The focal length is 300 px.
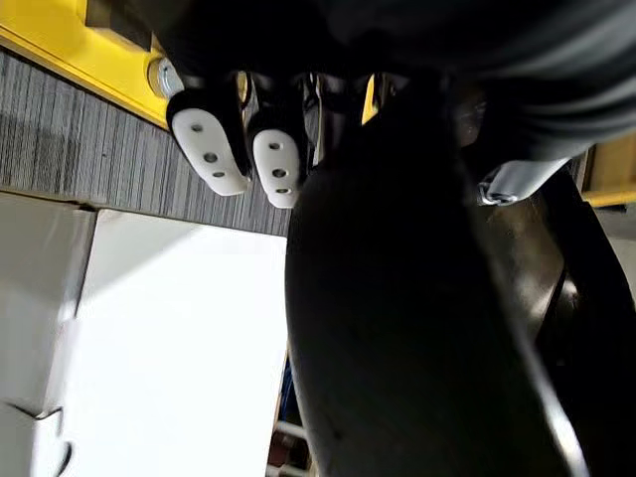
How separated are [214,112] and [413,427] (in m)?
0.085

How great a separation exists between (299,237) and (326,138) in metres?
0.039

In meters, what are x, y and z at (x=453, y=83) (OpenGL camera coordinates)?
(0.023, 0.030, -0.056)

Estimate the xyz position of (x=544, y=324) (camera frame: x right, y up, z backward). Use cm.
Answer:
(10.4, -3.8, -14.5)

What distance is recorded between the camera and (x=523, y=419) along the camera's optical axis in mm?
45

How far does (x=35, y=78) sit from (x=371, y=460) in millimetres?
947

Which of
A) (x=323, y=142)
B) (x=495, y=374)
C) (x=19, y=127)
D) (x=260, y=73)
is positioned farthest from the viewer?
(x=19, y=127)

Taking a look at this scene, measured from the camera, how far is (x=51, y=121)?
0.657 metres

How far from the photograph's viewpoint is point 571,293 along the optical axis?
5.82 inches

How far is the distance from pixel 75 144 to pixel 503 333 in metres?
0.949

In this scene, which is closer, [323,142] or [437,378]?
[437,378]

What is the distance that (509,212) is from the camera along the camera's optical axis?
0.150m

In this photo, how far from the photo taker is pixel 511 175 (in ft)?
0.227

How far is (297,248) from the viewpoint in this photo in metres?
0.068

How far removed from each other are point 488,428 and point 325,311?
3.3 cm

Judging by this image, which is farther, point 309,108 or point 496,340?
point 309,108

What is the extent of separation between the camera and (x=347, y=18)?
5.4 centimetres

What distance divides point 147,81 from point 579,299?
0.857 meters

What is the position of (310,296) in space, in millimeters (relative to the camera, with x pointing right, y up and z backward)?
(-4, -11, -64)

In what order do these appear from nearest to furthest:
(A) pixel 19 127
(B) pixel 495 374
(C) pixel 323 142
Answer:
1. (B) pixel 495 374
2. (C) pixel 323 142
3. (A) pixel 19 127

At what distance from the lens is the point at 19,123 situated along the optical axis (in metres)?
0.600

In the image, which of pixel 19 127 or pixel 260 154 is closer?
pixel 260 154

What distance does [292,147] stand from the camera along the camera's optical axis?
9.3cm
